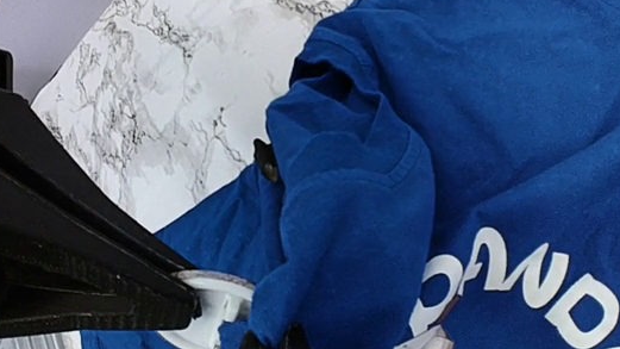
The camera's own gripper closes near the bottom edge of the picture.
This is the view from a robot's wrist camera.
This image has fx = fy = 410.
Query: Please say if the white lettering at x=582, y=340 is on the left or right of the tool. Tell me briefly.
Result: Looks like right.
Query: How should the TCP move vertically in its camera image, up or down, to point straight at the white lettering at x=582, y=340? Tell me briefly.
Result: Go down.
